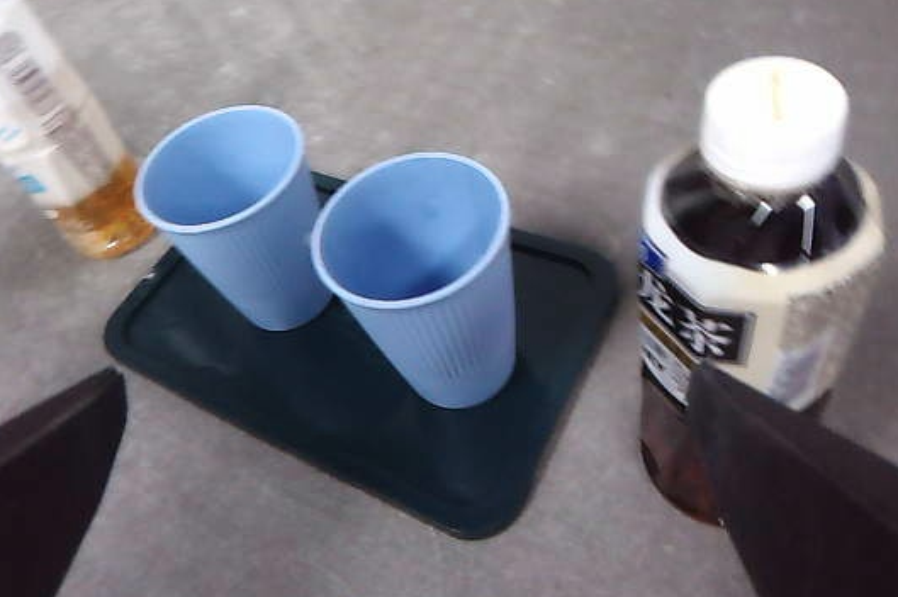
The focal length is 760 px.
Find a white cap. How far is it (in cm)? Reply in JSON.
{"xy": [774, 116], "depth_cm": 18.5}
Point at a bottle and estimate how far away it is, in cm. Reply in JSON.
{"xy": [763, 224], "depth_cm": 19.8}
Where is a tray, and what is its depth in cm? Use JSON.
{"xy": [314, 390], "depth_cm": 39.5}
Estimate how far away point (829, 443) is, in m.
0.093
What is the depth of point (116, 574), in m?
0.362
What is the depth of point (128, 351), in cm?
44.0
